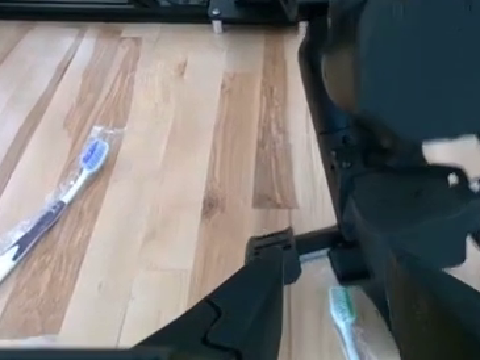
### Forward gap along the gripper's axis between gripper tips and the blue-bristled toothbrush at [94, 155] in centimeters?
27.1

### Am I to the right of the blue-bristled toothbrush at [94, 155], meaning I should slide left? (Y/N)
Y.

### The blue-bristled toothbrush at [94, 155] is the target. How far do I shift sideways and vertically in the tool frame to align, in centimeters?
left 19.1, down 4.9

